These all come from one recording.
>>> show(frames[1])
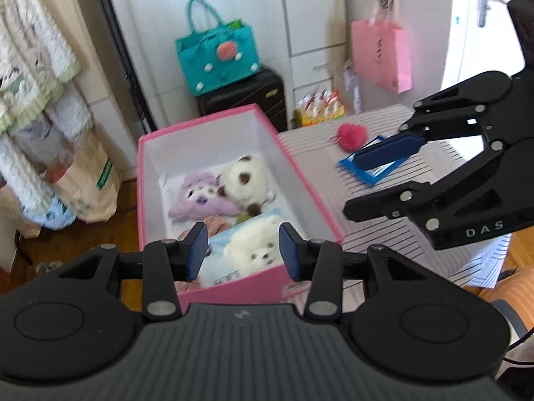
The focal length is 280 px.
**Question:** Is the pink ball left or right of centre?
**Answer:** Right.

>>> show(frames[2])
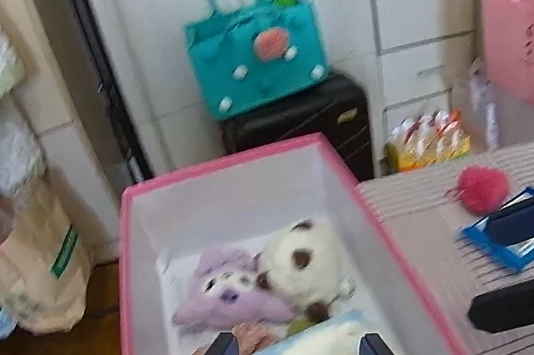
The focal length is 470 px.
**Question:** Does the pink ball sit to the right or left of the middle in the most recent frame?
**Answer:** Right.

